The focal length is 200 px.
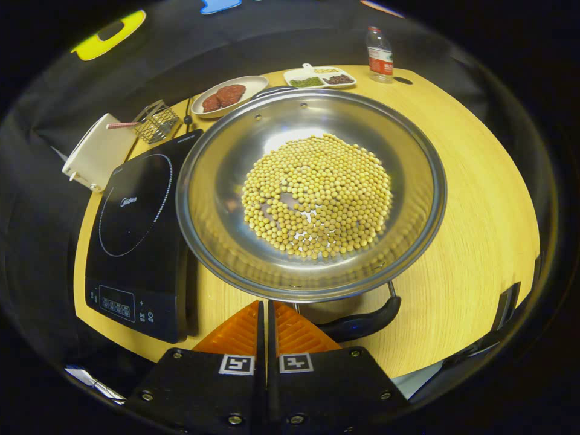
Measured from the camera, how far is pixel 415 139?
0.169 m

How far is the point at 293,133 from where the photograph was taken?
0.247m

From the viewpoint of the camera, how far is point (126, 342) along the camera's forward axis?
185 millimetres

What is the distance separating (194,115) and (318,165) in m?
0.402

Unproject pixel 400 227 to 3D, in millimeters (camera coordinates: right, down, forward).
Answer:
(108, 10, 167)

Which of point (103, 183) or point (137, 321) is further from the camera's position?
point (103, 183)

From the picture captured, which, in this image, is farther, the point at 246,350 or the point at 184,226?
the point at 184,226

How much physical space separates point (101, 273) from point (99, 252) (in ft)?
0.153

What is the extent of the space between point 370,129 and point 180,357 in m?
0.294

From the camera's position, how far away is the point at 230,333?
0.088 metres

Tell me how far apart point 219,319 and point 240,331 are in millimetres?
139

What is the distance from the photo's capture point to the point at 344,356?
6.4cm

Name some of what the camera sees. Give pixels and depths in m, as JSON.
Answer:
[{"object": "black induction cooktop", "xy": [135, 229], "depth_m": 0.218}, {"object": "steel pot", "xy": [219, 180], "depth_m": 0.217}]

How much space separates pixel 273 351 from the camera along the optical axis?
0.248 feet

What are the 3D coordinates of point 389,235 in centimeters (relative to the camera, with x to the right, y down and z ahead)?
(9.9, 1.9, 17.4)

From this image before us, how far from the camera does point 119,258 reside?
0.203m

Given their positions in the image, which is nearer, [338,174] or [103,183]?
[338,174]

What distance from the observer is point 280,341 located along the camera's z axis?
8.6cm
